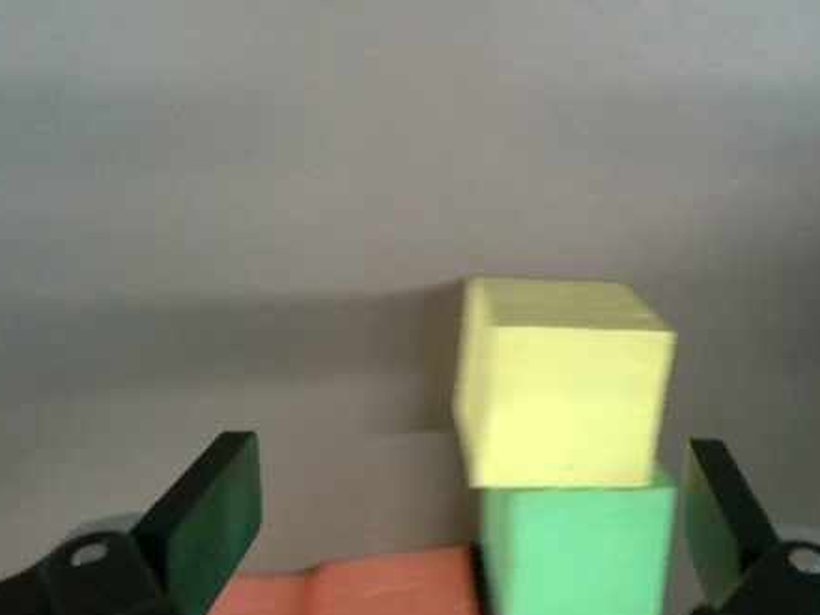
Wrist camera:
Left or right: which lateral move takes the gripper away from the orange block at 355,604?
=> Right.
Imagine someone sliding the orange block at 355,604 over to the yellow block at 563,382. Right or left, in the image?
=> Right.
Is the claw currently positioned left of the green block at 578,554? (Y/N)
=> Y.
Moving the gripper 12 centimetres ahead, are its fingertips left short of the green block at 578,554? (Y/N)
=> N.
